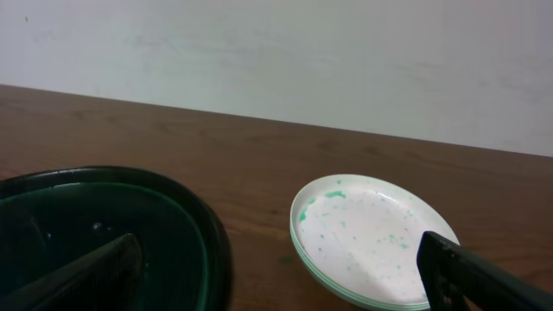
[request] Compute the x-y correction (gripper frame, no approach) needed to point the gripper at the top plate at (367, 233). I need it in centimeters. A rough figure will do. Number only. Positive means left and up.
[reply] -11, -15
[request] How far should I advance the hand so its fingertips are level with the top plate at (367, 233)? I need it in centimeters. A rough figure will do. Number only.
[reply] 19
